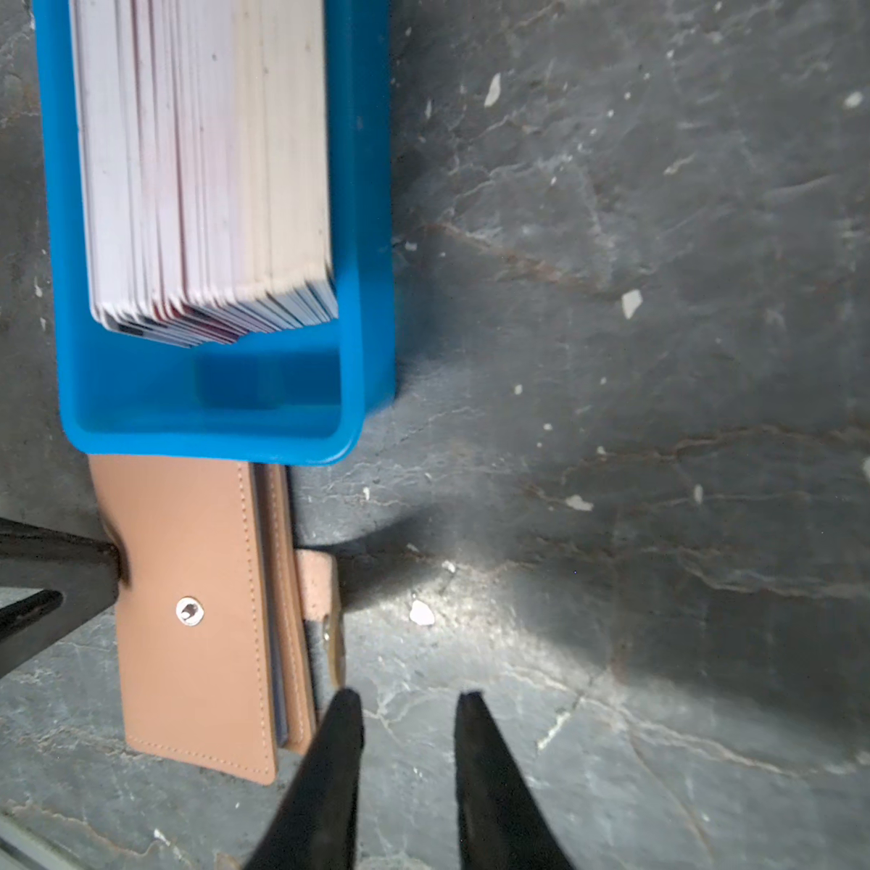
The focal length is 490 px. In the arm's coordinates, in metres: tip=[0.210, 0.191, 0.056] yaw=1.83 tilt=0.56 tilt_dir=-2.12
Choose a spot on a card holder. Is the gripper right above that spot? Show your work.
Card holder: pixel (193, 601)
Going straight down, the gripper lands at: (483, 615)
Offset right in the image: about -0.093 m
Offset up in the image: about -0.005 m (measured parallel to the ground, though from here the point appears above the landing spot)
Image right, in the arm's axes = (cos(yaw), sin(yaw)) = (cos(1.83), sin(1.83)) = (-0.256, 0.967)
Image up, in the arm's axes = (-sin(yaw), cos(yaw)) = (-0.967, -0.256)
Move = offset right * image right + offset up * image up = -0.093 * (-0.256, 0.967) + (-0.005) * (-0.967, -0.256) = (0.029, -0.089) m
Goal = tip + move = (0.210, 0.191) + (0.029, -0.089) = (0.239, 0.102) m
Length of the move = sqrt(0.029^2 + (-0.089)^2) = 0.094 m
Lined up (within 0.02 m)? 0.094 >= 0.02, so no
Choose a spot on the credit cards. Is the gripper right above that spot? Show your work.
Credit cards: pixel (204, 164)
Going straight down, the gripper lands at: (483, 615)
Offset right in the image: about -0.047 m
Offset up in the image: about 0.103 m
Image right, in the arm's axes = (cos(yaw), sin(yaw)) = (cos(1.83), sin(1.83)) = (-0.256, 0.967)
Image up, in the arm's axes = (-sin(yaw), cos(yaw)) = (-0.967, -0.256)
Move = offset right * image right + offset up * image up = -0.047 * (-0.256, 0.967) + 0.103 * (-0.967, -0.256) = (-0.088, -0.072) m
Goal = tip + move = (0.210, 0.191) + (-0.088, -0.072) = (0.122, 0.119) m
Length of the move = sqrt((-0.088)^2 + (-0.072)^2) = 0.114 m
Lined up (within 0.02 m)? 0.114 >= 0.02, so no
